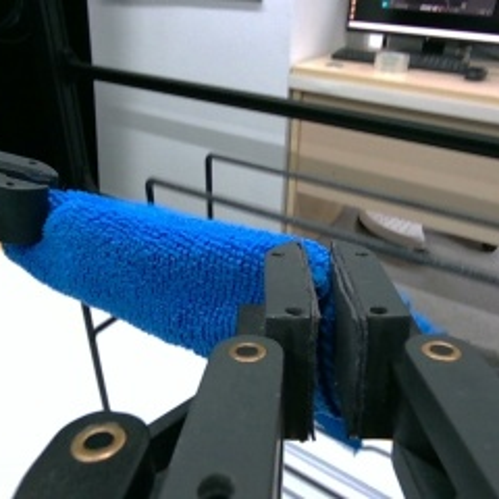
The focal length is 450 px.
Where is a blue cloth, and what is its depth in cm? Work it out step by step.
Pixel: (161, 265)
Edge pixels: (173, 341), (234, 225)
Size in pixels = √((234 − 173)² + (341 − 225)²) = 131 px
Real size ≈ 4.1 cm
Distance = focal length × real size / size in pixels = 450 × 4.1 / 131 = 14.1 cm
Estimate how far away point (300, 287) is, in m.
0.086
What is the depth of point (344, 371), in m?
0.086
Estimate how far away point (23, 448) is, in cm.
39.2
